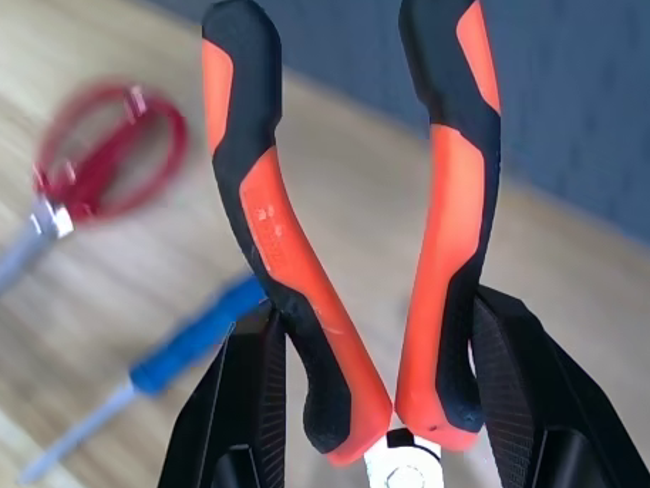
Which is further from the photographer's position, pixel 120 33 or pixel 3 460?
pixel 120 33

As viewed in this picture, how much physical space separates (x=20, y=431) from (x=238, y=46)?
242mm

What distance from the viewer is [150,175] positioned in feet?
1.071

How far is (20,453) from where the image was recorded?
10.42 inches

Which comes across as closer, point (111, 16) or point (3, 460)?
point (3, 460)

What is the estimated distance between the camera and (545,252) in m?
0.269

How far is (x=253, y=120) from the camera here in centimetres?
11.4

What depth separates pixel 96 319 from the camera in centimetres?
29.2

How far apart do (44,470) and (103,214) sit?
137mm

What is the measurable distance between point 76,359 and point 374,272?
0.158 metres

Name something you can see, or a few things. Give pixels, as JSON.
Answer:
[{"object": "orange-and-black-handled needle-nose pliers", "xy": [451, 219]}]

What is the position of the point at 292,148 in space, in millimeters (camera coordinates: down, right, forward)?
(-53, -18, 316)

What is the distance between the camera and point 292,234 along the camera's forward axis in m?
0.116

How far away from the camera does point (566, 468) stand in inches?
3.17

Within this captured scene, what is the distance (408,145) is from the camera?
0.994 ft

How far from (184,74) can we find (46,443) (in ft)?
0.745

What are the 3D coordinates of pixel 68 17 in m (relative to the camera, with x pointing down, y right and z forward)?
(-0.155, -0.175, 0.395)
